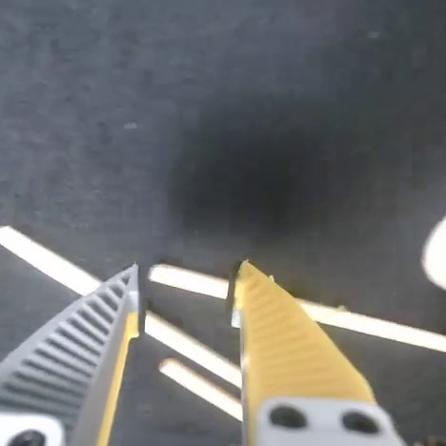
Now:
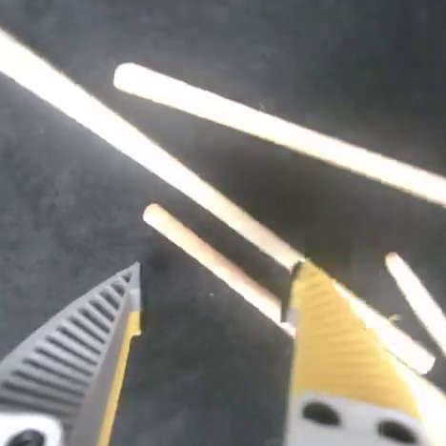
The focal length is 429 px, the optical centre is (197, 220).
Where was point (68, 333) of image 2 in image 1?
on the gripper
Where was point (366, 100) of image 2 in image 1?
[356, 285]
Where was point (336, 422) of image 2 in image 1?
on the gripper
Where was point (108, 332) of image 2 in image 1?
on the gripper
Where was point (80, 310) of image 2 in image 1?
on the gripper
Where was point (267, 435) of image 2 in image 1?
out of view
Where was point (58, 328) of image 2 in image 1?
on the gripper
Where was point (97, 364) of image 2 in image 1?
on the gripper
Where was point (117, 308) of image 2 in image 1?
on the gripper
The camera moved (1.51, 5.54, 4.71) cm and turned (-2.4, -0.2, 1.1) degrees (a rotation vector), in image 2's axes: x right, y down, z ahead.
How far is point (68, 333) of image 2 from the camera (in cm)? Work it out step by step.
In image 1: it moves with the camera, so can't triangulate
Depth ≈ 10.0 cm
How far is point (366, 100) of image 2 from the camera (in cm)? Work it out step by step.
In image 1: (356, 285)
Lens distortion: small
Without the rotation = (356, 285) rotated by (2.4, 0.2, -1.1) degrees = (358, 264)
Shift in y = 264 - 100 = 164 px
Pixels from centre = 264 - 220 = 44 px
Depth = (focal length × move down - pixels from centre × move ahead) / shift = (429 × 5.54 - 44 × 4.71) / 164 = (2376.66 - 207.24) / 164 = 2169.42 / 164 = 13.2 cm
